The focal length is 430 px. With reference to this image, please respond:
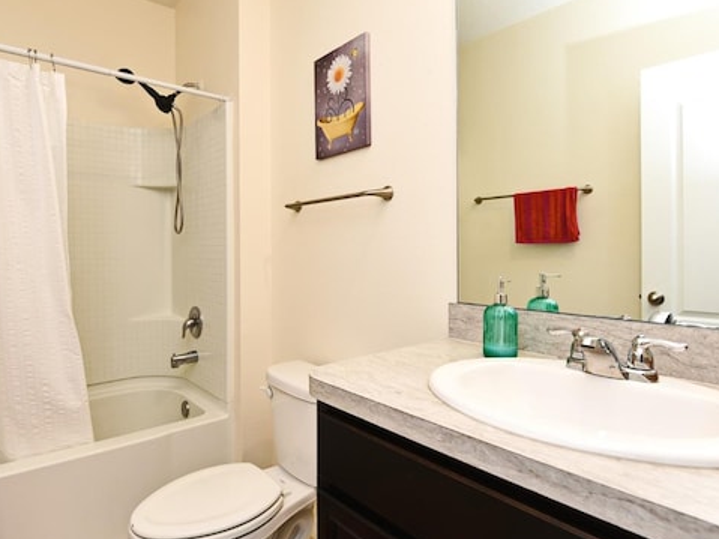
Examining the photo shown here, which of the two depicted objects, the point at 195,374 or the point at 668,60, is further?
the point at 195,374

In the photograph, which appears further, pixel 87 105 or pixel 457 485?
pixel 87 105

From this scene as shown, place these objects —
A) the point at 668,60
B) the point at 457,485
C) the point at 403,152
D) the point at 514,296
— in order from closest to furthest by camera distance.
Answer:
the point at 457,485
the point at 668,60
the point at 514,296
the point at 403,152

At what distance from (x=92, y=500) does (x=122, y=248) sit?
1.23m

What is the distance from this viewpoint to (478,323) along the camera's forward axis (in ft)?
3.87

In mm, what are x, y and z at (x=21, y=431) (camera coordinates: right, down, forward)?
(-1128, 540, 1362)

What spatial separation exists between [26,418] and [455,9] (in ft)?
6.07

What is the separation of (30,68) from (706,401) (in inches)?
78.8

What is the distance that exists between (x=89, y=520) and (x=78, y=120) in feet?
5.92

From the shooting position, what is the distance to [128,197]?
2184 millimetres

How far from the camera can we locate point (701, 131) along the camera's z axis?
876 millimetres

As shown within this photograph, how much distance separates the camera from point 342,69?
1513 millimetres

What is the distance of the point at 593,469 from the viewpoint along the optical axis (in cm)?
52

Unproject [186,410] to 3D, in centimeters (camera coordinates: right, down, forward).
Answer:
(-82, 66, 199)

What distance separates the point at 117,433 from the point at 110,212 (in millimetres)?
1100

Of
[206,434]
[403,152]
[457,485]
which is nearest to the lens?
[457,485]

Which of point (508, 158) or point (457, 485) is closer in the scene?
point (457, 485)

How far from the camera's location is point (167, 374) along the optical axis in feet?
7.28

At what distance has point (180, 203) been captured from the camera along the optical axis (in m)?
2.20

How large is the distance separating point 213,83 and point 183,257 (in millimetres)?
892

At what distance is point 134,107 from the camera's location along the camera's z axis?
2.28 m

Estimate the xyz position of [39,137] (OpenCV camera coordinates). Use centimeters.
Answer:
(-110, -45, 137)

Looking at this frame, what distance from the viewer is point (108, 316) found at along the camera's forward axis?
2121mm
